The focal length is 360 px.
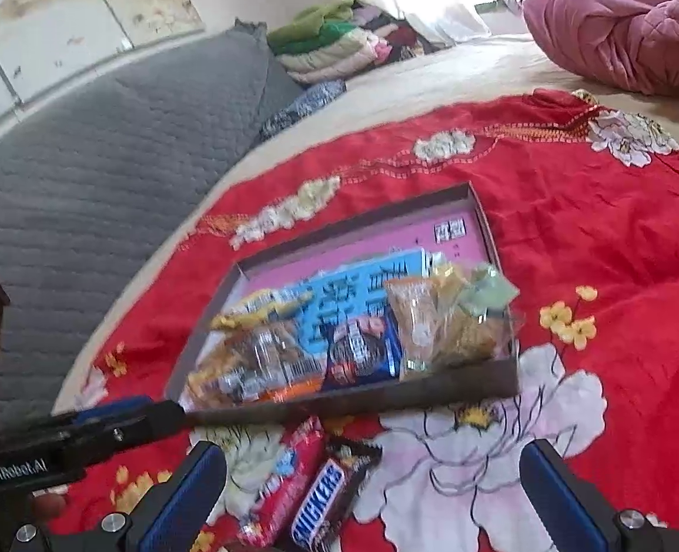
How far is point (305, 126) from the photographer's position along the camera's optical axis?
113.4 cm

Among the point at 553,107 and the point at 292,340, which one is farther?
the point at 553,107

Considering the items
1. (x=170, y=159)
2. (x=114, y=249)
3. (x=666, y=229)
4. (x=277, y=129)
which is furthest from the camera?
(x=277, y=129)

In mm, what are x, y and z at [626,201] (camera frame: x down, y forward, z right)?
(-85, 256, 263)

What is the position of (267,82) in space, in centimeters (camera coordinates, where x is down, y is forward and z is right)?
(-93.0, 151.7, -35.5)

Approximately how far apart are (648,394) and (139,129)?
1.21 m

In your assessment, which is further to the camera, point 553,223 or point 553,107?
point 553,107

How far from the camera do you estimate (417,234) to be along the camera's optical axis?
1.180 feet

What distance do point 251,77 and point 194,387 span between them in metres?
1.54

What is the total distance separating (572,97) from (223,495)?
2.013 feet

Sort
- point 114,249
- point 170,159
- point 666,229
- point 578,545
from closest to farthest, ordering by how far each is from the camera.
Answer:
1. point 578,545
2. point 666,229
3. point 114,249
4. point 170,159

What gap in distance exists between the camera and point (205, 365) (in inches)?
11.88

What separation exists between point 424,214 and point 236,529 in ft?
1.10

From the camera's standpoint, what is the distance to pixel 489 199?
0.35 m

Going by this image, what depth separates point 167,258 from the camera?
29.00 inches

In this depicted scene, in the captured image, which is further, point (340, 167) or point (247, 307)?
point (340, 167)

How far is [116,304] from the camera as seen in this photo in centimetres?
70.8

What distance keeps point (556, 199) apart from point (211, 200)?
84.3 cm

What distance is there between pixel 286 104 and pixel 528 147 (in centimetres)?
146.9

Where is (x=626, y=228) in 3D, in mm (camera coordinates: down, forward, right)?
(-53, 231, 236)

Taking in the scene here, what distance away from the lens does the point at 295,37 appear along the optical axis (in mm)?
1625

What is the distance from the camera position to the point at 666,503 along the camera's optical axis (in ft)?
0.29

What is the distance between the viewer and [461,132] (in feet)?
1.66
